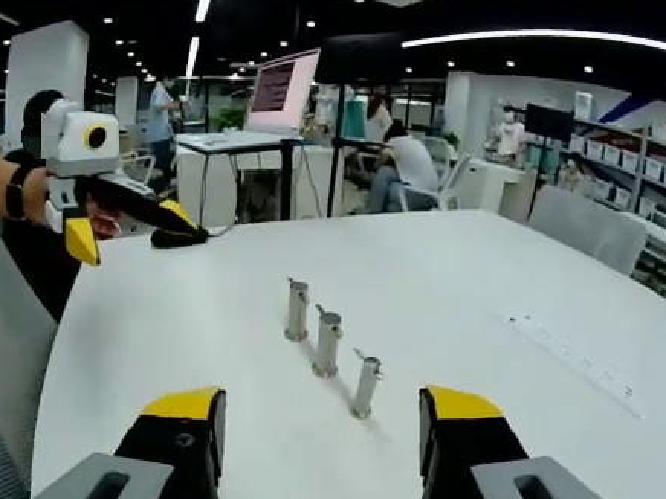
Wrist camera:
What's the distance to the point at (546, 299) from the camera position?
~49.2 cm
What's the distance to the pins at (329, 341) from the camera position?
~29.0 cm
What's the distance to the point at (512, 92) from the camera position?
~455.4 cm
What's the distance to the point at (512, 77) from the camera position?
~452.0 cm
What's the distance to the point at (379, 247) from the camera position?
~63.8 cm
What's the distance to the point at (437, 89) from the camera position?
~556.4 cm
